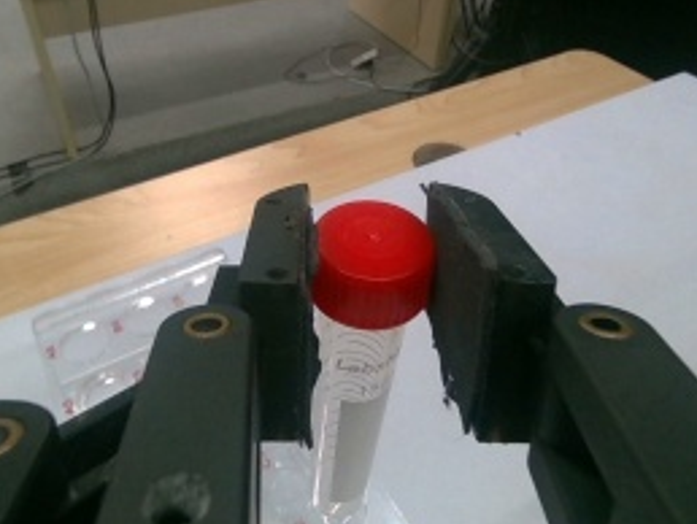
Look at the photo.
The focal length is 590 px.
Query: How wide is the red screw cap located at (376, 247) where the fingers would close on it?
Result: Approximately 1.7 cm.
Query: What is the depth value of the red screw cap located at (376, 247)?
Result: Roughly 9.0 cm.
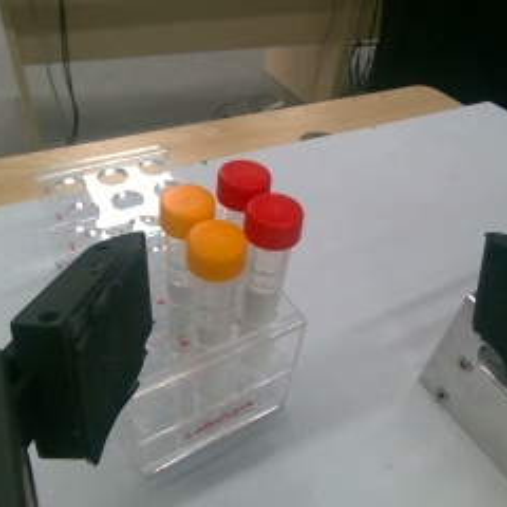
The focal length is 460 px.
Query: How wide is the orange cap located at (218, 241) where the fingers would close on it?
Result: Approximately 2.0 cm.
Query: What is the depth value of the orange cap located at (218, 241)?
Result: Roughly 15.4 cm.
